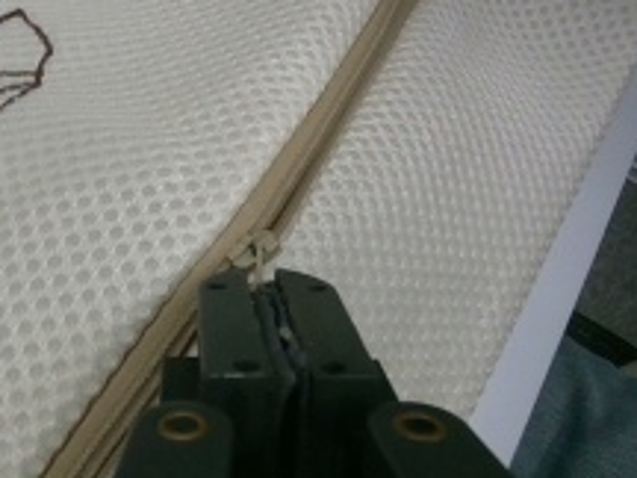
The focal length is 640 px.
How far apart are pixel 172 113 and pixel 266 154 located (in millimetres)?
30

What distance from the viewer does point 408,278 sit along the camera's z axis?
14.9 centimetres

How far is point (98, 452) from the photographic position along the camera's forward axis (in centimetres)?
10.5

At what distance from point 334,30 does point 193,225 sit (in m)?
0.071

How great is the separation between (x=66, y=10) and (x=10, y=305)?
0.107 meters

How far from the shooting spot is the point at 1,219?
13.6 centimetres

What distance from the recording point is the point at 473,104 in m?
0.182

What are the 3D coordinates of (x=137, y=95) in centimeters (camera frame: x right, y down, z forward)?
(-4.8, -3.8, 16.5)

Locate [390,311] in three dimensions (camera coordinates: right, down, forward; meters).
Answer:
(0.015, 0.016, 0.143)

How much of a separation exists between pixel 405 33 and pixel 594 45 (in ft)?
0.174

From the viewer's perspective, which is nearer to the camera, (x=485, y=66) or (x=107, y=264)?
(x=107, y=264)

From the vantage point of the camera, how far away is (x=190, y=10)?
0.593 ft

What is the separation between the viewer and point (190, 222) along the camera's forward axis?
0.430 ft

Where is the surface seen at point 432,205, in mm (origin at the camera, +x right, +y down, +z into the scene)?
(26, -8, 162)

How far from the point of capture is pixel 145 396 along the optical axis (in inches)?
4.39

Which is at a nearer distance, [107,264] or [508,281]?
[107,264]

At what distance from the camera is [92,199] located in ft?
0.448

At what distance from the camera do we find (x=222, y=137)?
0.476ft

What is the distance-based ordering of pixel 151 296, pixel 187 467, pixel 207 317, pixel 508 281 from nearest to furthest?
1. pixel 187 467
2. pixel 207 317
3. pixel 151 296
4. pixel 508 281

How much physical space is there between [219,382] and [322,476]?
1.7cm

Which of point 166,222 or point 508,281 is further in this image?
point 508,281

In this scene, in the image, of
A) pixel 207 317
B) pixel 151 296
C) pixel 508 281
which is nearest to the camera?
pixel 207 317
